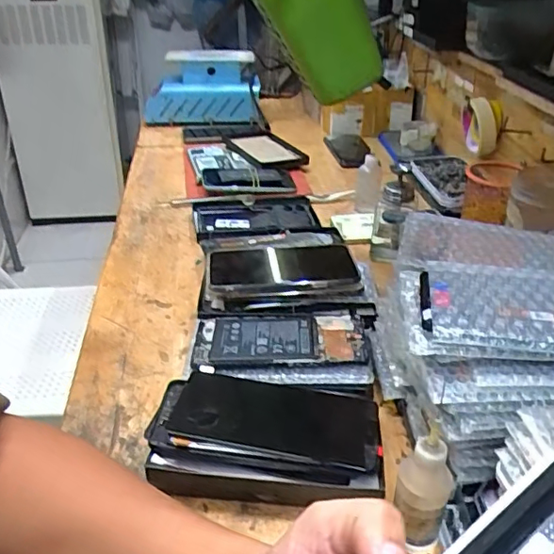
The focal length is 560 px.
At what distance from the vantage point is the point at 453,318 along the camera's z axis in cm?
37.8

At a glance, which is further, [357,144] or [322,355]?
[357,144]

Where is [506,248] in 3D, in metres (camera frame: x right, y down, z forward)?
(0.201, -0.025, 0.490)

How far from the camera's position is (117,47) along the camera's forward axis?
1.95 m

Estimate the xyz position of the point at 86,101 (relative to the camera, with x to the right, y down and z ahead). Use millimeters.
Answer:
(-648, -597, 1901)

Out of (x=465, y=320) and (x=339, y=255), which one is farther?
(x=339, y=255)

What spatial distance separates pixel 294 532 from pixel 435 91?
0.92m

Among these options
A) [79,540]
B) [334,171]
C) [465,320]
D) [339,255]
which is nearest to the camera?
[79,540]

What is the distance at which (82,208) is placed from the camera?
2.00m

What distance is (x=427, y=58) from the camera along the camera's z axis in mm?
1022

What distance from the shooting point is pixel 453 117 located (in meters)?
0.96

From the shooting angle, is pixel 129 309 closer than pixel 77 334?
Yes

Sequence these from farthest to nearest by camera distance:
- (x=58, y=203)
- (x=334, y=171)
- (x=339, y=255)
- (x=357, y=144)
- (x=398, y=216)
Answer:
(x=58, y=203) → (x=357, y=144) → (x=334, y=171) → (x=398, y=216) → (x=339, y=255)

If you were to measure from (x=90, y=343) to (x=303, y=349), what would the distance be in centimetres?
21.7

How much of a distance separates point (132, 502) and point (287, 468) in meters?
0.12

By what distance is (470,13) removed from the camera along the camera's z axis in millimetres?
732

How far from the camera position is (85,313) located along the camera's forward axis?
105.2 cm

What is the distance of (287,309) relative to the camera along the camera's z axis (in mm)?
578

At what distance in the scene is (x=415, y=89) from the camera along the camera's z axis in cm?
106.7

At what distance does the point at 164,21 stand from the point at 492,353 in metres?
1.94

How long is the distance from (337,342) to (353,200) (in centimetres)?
38.5

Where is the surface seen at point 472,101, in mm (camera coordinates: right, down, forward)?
(292, -262, 835)

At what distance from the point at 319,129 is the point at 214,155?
11.23 inches
